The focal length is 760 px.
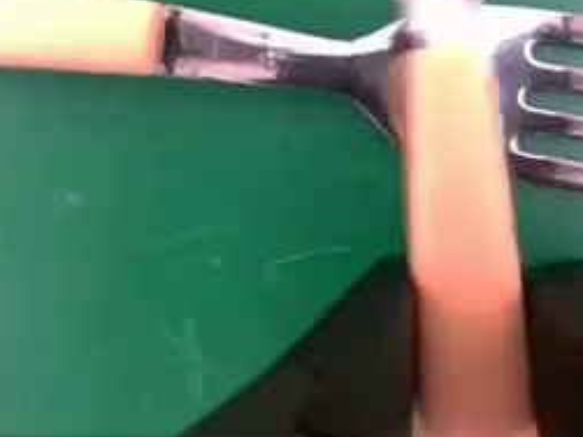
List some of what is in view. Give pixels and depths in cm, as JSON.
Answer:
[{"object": "cream-handled fork", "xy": [463, 321], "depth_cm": 8.9}]

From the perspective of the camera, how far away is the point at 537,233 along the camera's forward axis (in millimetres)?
91

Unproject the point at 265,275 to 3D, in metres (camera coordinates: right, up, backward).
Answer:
(-0.003, -0.007, -0.099)

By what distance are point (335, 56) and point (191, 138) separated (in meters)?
0.021

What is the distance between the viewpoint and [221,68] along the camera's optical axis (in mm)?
93

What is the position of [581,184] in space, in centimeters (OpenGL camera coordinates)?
(3.6, 0.4, -8.9)

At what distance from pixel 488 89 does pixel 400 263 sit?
25 mm

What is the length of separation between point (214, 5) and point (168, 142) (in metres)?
0.018

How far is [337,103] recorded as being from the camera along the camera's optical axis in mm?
92

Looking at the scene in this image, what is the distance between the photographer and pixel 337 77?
3.59 inches

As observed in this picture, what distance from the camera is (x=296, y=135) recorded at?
0.094 m

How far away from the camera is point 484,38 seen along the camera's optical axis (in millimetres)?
88

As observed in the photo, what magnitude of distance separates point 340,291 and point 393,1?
3.7 cm

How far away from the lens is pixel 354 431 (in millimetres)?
63

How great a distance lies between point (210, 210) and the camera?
9.8 centimetres

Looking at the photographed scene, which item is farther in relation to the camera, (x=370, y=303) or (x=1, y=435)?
(x=1, y=435)
